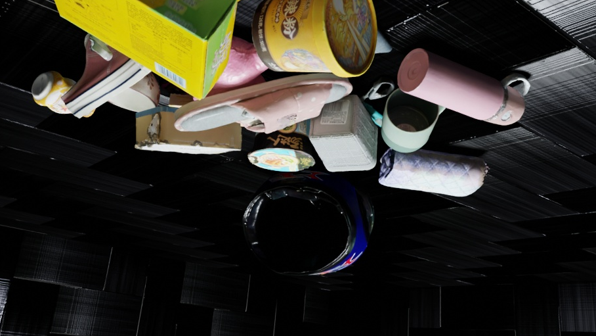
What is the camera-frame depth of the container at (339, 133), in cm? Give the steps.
Edge pixels: (348, 95), (348, 171)
Physical size across the view ≈ 12.5 cm
Size in pixels = 171 - 95 = 76 px
Focal length ≈ 600 px
Distance = focal length × physical size / size in pixels = 600 × 12.5 / 76 = 98.7 cm
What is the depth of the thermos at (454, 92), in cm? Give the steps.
Edge pixels: (397, 71), (525, 105)
Physical size across the view ≈ 19.1 cm
Size in pixels = √((525 - 397)² + (105 - 71)²) = 132 px
Distance = focal length × physical size / size in pixels = 600 × 19.1 / 132 = 86.8 cm
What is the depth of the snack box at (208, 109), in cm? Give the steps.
Edge pixels: (174, 119), (252, 112)
Physical size across the view ≈ 14.2 cm
Size in pixels = √((252 - 174)² + (119 - 112)²) = 78 px
Distance = focal length × physical size / size in pixels = 600 × 14.2 / 78 = 109.2 cm
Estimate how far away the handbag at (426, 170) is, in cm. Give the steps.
Edge pixels: (380, 164), (484, 178)
Physical size across the view ≈ 21.4 cm
Size in pixels = √((484 - 380)² + (178 - 164)²) = 105 px
Distance = focal length × physical size / size in pixels = 600 × 21.4 / 105 = 122.3 cm
